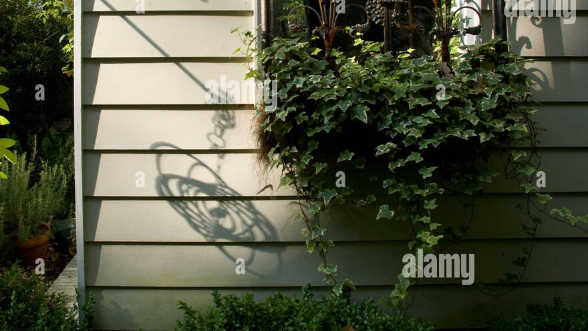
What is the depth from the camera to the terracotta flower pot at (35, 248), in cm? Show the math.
Edge pixels: (17, 257), (50, 228)
Actual span across the view ≈ 34.1 cm
Apparent span = sqrt((50 - 17)^2 + (257 - 228)^2) = 44 px
Focal length ≈ 460 px
Depth = focal length * actual span / apparent span = 460 * 34.1 / 44 = 356.5 cm
